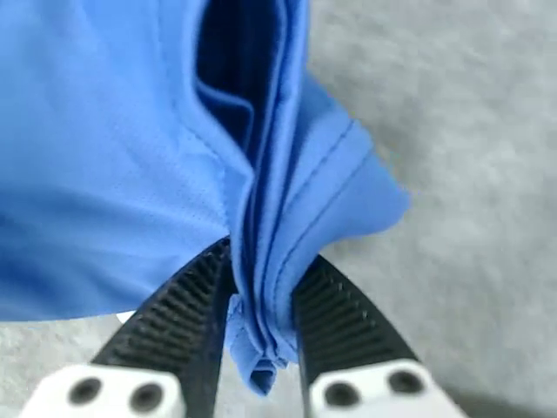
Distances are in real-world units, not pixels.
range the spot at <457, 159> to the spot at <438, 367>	12.8 centimetres
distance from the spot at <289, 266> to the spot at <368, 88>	9.3 centimetres
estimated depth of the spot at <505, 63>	16.2 centimetres
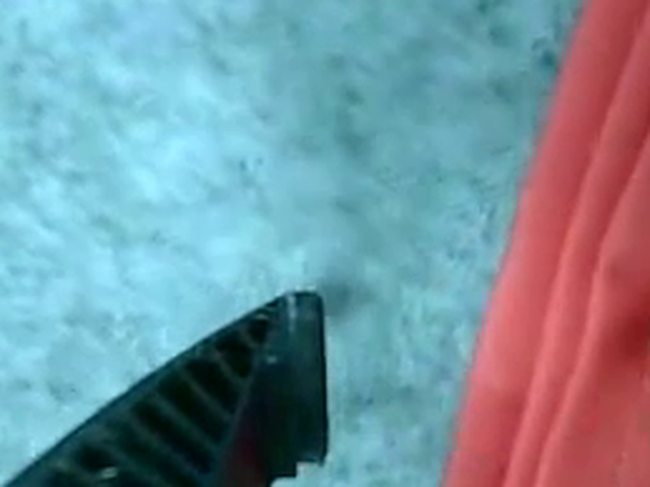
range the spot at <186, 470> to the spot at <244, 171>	4.3 centimetres
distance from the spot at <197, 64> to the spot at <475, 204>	3.8 centimetres
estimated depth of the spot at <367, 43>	12.6 centimetres
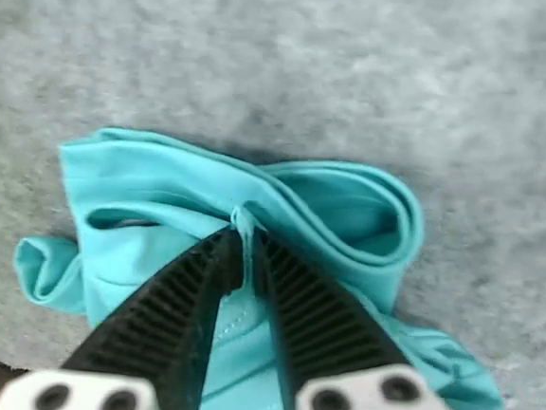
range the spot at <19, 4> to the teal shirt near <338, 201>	10.0 centimetres
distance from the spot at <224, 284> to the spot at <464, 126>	7.7 centimetres
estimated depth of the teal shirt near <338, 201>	12.9 centimetres
